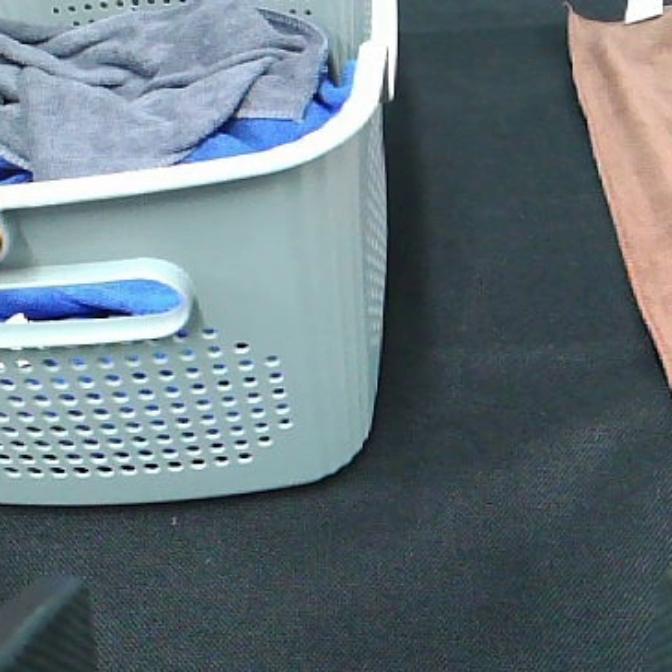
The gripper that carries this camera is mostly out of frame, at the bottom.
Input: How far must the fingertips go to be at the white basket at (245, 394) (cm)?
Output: 24.8
